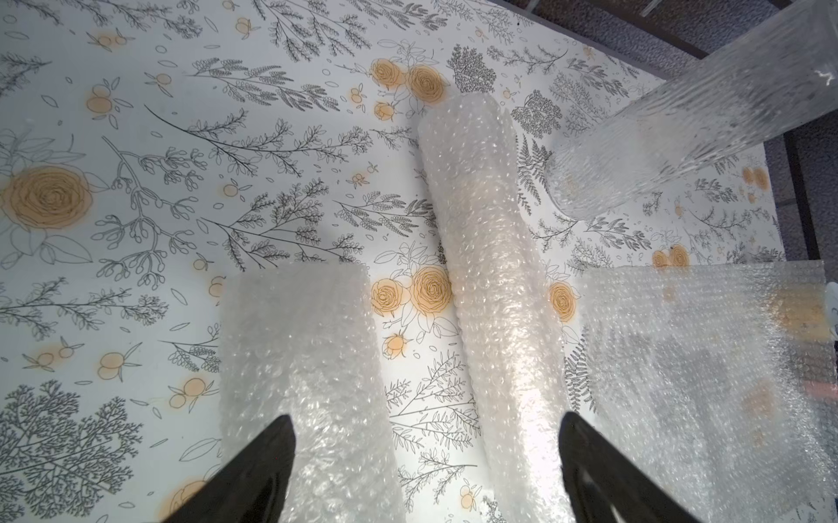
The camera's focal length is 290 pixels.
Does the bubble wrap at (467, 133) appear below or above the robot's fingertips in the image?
above
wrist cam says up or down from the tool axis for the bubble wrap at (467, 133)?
up
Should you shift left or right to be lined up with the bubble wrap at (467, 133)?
right
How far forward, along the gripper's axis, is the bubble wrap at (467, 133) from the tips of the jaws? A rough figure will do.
179 mm
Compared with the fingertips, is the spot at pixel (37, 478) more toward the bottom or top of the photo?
bottom
